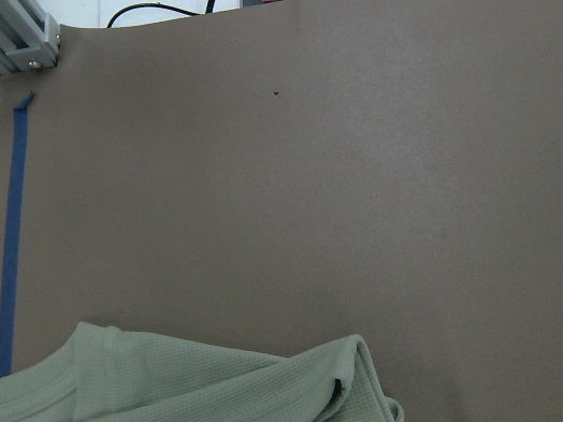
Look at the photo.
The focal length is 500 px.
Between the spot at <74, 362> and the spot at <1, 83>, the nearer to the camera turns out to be the spot at <74, 362>.
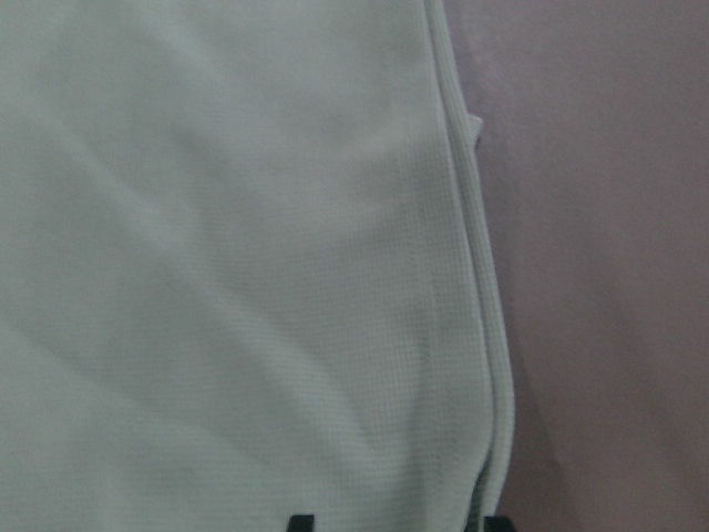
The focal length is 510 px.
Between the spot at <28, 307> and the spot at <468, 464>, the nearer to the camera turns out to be the spot at <468, 464>.
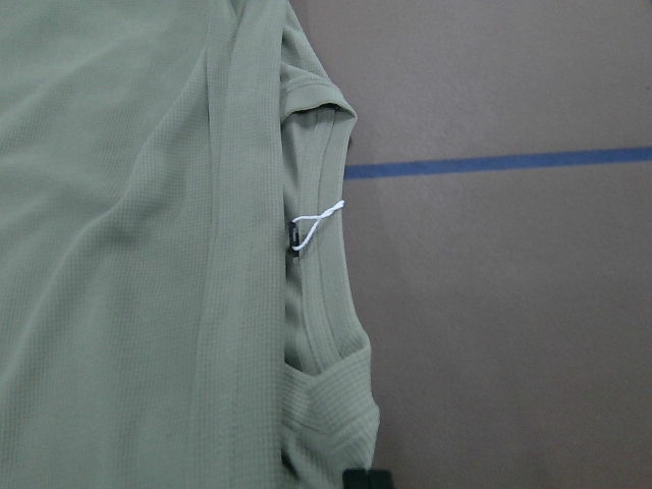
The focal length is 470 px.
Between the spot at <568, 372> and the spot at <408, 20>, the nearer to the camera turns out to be the spot at <568, 372>.
